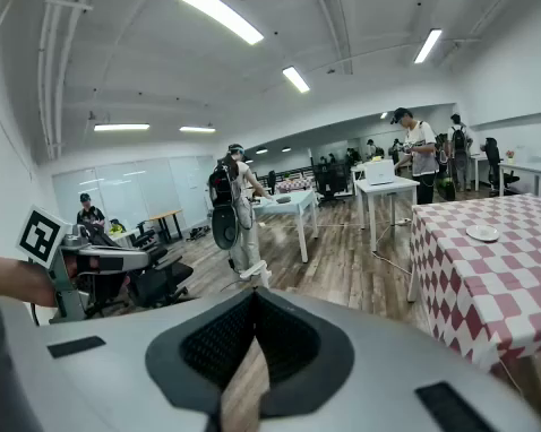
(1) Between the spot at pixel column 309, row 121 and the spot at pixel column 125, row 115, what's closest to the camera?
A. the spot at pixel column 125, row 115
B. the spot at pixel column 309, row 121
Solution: A. the spot at pixel column 125, row 115
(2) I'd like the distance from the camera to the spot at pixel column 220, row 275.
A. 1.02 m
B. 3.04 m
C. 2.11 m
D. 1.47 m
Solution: C. 2.11 m
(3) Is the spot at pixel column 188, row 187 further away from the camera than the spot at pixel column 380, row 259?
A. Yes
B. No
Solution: A. Yes
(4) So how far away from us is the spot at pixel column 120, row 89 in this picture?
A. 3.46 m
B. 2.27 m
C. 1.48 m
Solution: B. 2.27 m
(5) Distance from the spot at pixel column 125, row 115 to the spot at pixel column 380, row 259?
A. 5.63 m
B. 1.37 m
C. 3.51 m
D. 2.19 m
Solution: A. 5.63 m
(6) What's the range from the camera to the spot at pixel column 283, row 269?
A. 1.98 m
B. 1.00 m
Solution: A. 1.98 m
